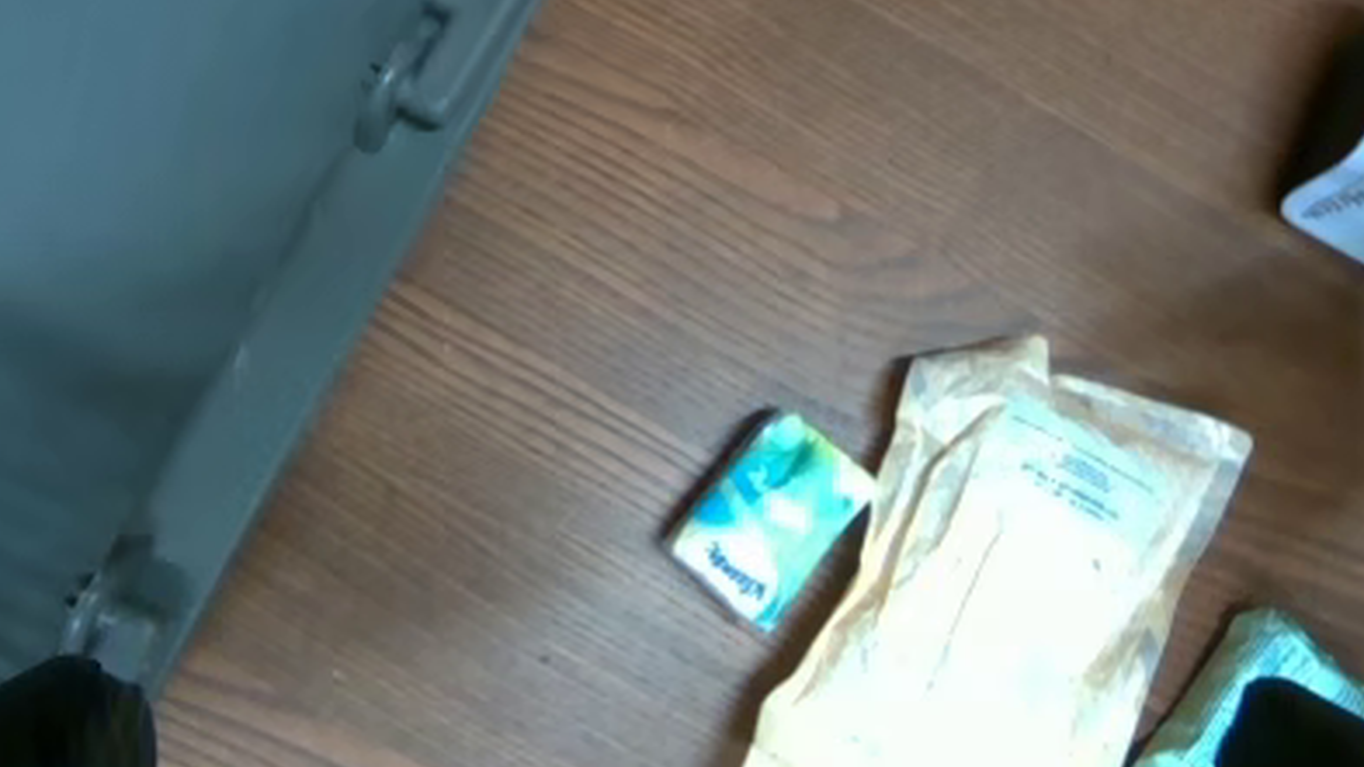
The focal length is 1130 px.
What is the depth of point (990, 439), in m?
0.448
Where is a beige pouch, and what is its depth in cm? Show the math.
Location: (949, 723)
Endpoints: (862, 569), (1142, 690)
Apparent size = √((1142 - 862)² + (690 - 569)²) = 305 px
Real size ≈ 12.4 cm
Depth = focal length × real size / apparent size = 1130 × 12.4 / 305 = 45.9 cm
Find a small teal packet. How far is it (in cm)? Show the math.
Location: (786, 498)
Endpoints: (714, 591), (828, 442)
Apparent size = √((828 - 714)² + (591 - 442)²) = 188 px
Real size ≈ 7.3 cm
Depth = focal length × real size / apparent size = 1130 × 7.3 / 188 = 43.9 cm
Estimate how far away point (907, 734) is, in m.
0.435
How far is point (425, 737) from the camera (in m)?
0.438
